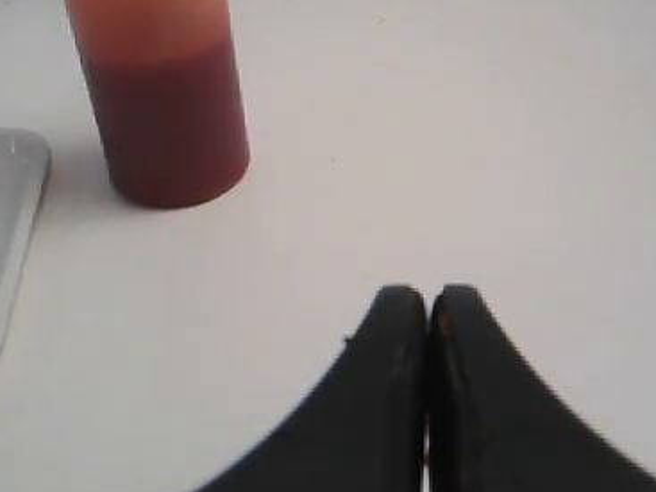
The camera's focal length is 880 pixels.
please estimate depth for point [181, 462]
Roughly is fine. -> 34 centimetres
Point [415, 364] and point [324, 339]: which one is nearer to the camera? -> point [415, 364]
Estimate the distance between the camera and the bottle @ [149, 24]. Roughly is fine. -> 40 centimetres
Point [408, 401] is how far from the camera? Roughly is fine. -> 9 centimetres
Between point [479, 281] and point [401, 340], what's closest to the camera? -> point [401, 340]
Distance from the bottle @ [149, 24] to point [324, 339]? Roughly is fine. -> 16 centimetres
Say the depth of point [217, 186]. Roughly is fine. -> 47 centimetres
